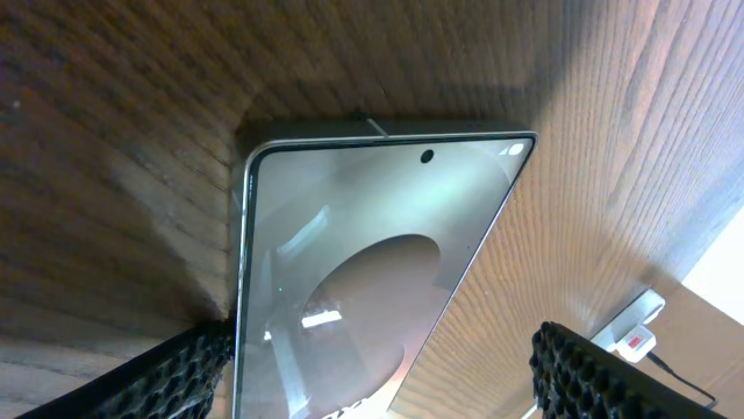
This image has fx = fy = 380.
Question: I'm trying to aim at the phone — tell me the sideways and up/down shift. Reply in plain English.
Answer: That's 0 mm left and 37 mm up.

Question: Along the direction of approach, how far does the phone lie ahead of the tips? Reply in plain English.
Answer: Close to 6 mm.

